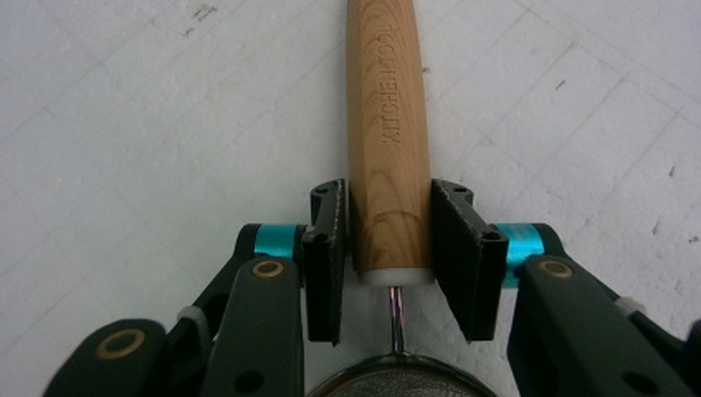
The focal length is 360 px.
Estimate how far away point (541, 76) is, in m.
0.120
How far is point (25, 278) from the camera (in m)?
0.111
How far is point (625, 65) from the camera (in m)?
0.119
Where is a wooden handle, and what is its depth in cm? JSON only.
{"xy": [387, 136], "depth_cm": 9.4}
